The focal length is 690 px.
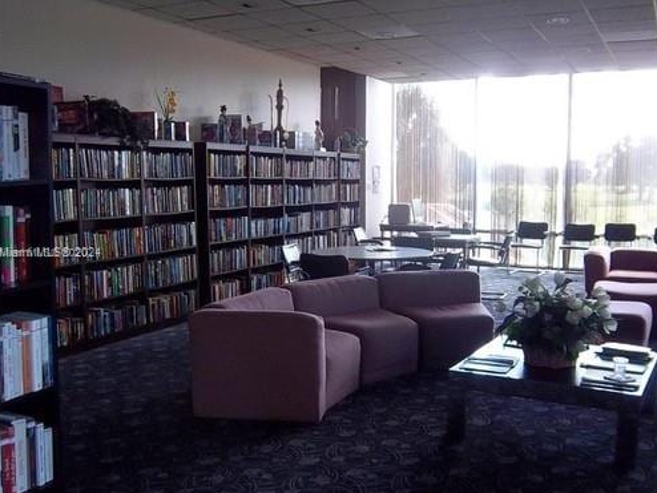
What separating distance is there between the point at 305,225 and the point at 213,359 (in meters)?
5.49

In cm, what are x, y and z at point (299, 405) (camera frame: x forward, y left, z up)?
(437, 18, -102)

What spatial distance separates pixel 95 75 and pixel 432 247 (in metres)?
4.59

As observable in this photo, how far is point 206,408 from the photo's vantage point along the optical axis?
177 inches

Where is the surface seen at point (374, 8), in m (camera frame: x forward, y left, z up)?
(7.23, -0.48, 2.50)

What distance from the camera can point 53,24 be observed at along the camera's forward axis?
658 centimetres

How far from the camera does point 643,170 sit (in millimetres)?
10970

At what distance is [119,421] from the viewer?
14.7 ft

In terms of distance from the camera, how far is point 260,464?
12.5ft

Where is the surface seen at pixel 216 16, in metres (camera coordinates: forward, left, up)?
(7.60, 1.23, 2.52)

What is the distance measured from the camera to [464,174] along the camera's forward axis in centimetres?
1222

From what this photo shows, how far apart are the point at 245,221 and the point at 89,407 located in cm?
403

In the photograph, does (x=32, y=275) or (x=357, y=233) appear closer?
(x=32, y=275)

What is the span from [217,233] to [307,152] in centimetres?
227

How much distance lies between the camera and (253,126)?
8.83 m

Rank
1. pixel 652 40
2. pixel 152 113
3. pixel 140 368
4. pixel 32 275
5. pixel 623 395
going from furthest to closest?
pixel 652 40, pixel 152 113, pixel 140 368, pixel 623 395, pixel 32 275

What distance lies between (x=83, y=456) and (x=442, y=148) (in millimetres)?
9560

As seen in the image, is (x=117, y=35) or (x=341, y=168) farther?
(x=341, y=168)

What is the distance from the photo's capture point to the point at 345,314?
5.66 meters

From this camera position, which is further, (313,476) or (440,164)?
(440,164)

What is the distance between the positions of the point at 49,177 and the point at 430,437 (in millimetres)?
2691

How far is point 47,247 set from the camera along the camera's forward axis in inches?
106

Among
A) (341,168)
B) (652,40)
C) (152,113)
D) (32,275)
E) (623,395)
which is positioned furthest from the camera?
(341,168)
